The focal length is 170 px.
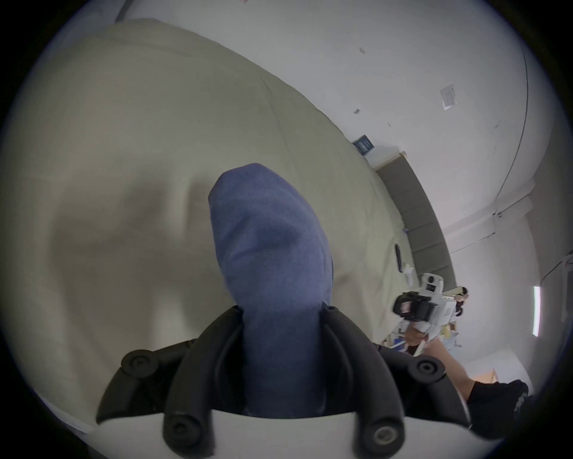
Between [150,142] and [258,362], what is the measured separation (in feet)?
0.777

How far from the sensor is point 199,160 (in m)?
0.184

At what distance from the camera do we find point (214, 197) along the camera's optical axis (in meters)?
0.108

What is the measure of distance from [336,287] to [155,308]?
269 millimetres

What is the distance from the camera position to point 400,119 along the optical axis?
3.009 ft

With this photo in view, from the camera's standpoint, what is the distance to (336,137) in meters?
0.750

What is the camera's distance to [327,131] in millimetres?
668

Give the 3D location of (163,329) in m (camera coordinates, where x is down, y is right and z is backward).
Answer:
(0.083, -0.104, -0.102)

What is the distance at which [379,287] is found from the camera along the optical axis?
16.98 inches

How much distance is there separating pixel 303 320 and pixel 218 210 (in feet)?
0.278

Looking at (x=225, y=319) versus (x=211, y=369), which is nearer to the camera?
(x=211, y=369)

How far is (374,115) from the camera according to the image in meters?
0.918

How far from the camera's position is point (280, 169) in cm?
29.4

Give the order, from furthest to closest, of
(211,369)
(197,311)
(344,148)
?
(344,148) → (197,311) → (211,369)

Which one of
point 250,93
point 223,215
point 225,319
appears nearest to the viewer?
point 225,319

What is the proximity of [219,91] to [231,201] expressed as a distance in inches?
12.97

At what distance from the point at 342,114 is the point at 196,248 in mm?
1203

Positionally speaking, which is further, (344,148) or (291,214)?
(344,148)

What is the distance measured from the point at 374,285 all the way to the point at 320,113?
34.71 inches

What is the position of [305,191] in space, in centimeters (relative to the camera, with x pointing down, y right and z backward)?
(-7.7, 3.6, -32.7)

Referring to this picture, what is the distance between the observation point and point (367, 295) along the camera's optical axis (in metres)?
0.365

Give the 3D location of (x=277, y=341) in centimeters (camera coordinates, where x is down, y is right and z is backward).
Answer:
(5.6, -0.5, -7.4)

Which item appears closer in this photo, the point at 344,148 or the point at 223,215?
the point at 223,215
